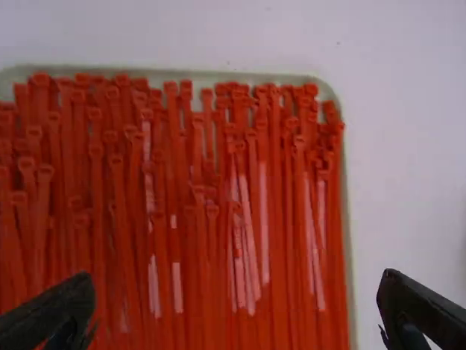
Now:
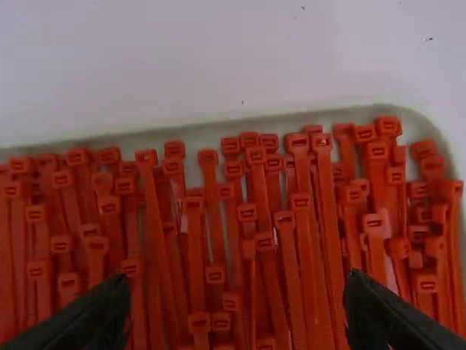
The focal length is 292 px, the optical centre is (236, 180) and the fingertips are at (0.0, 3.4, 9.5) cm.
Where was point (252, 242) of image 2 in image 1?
[232, 145]
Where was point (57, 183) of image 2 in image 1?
[109, 95]
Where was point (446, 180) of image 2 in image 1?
[337, 122]
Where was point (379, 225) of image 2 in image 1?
[302, 141]
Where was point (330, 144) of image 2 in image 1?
[279, 94]
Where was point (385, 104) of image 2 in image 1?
[311, 76]
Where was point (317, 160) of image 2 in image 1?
[272, 103]
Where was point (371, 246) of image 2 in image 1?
[297, 153]
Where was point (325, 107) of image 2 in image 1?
[278, 72]
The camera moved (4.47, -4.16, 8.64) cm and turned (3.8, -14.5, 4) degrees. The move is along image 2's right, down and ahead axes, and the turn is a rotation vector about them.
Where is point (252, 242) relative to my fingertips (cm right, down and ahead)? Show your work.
Same point in image 1: (232, 145)
Lens distortion: small
With the camera's turn undone = (232, 145) rotated by (-3.8, 14.5, -4) degrees = (305, 162)
Parallax in y = 162 - 242 = -80 px
Pixels from centre = 162 - 180 = -18 px
Depth = (focal length * move down - pixels from centre * move ahead) / parallax = (292 * (-4.16) - (-18) * 8.64) / (-80) = (-1214.72 - (-155.52)) / (-80) = -1059.2 / (-80) = 13.2 cm
Right of the camera = (x - centre x) * depth / focal length = (252 - 236) * 13.2 / 292 = 0.7 cm
Down from the camera = (y - centre y) * depth / focal length = (242 - 180) * 13.2 / 292 = 2.8 cm
Offset = (right, down, depth) - fingertips = (0.7, 2.8, 13.2) - (0.0, 3.4, 9.5) = (0.7, -0.6, 3.7) cm
Between the fingers? no
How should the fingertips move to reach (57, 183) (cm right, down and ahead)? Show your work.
Same point in image 1: (109, 95)
Lens distortion: small
With the camera's turn undone = (109, 95) rotated by (-3.8, 14.5, -4) degrees = (187, 127)
Parallax in x = 187 - 57 = 130 px
Pixels from centre = 187 - 236 = -49 px
Depth = (focal length * move right - pixels from centre * move ahead) / parallax = (292 * 4.47 - (-49) * 8.64) / 130 = (1305.24 - (-423.36)) / 130 = 1728.6 / 130 = 13.3 cm
Right of the camera: about -8.3 cm
Down from the camera: about 0.1 cm
Offset = (right, down, depth) - fingertips = (-8.3, 0.1, 13.3) - (0.0, 3.4, 9.5) = (-8.3, -3.3, 3.8) cm
Between the fingers? no
